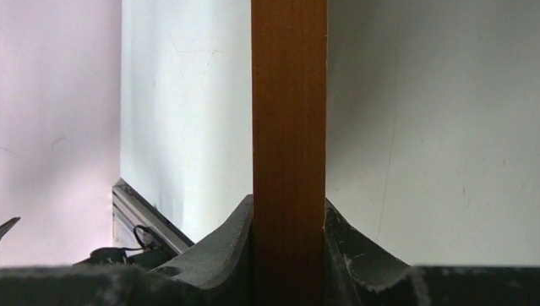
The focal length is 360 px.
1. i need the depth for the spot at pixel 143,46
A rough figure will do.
I'd estimate 704 mm.
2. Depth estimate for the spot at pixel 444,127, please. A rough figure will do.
The spot at pixel 444,127 sits about 270 mm away.
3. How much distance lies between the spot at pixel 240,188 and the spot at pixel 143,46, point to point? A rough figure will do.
Somewhere around 384 mm.
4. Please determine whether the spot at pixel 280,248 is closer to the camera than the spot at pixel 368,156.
yes
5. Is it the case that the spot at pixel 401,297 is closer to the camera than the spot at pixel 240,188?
yes
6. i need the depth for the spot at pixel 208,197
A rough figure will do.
It's 559 mm away.
